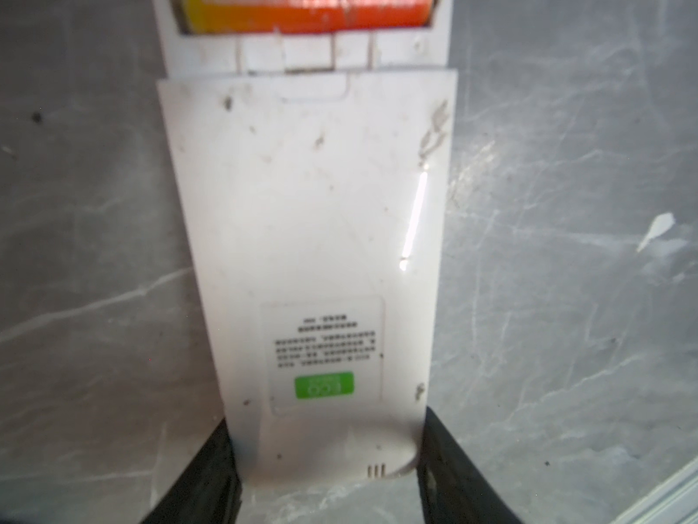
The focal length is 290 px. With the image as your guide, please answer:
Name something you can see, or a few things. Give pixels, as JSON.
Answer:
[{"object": "battery", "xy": [306, 16]}, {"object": "white remote control", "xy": [310, 217]}]

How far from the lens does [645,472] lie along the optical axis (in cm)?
14.8

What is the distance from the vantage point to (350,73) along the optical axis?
2.17 inches

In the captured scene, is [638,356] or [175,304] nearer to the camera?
[175,304]

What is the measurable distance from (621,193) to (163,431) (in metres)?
0.158

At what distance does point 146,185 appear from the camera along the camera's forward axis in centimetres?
6.8

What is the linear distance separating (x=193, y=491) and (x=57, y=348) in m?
0.056

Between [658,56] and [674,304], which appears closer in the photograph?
[658,56]

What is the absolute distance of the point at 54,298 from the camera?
72 mm

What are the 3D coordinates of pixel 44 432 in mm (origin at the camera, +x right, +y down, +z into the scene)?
(-93, 49, 84)

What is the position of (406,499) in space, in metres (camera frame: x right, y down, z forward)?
(0.023, 0.091, 0.124)

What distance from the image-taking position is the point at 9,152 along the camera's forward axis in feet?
0.197

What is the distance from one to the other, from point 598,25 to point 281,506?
0.170 meters

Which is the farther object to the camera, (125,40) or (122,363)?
(122,363)

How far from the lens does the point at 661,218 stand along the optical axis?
0.329 feet

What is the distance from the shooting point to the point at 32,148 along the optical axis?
0.061m

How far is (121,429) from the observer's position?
0.290 ft

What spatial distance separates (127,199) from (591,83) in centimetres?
12.1
